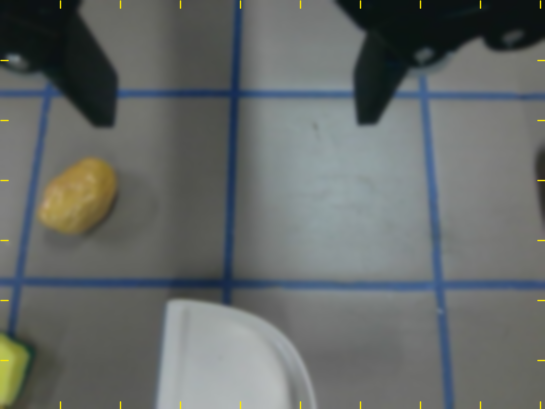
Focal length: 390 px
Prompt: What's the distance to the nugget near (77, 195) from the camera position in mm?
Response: 429 millimeters.

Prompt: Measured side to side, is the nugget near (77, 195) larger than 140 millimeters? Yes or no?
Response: No.

